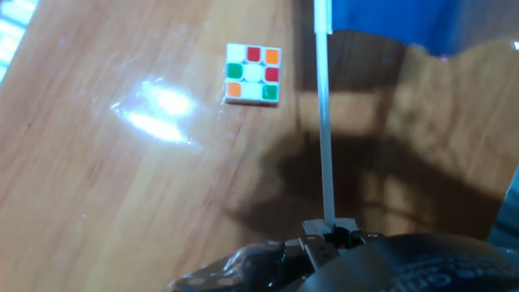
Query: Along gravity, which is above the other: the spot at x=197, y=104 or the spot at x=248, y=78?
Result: spot at x=248, y=78
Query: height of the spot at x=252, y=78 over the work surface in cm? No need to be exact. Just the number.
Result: 6
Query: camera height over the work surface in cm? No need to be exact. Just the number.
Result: 43
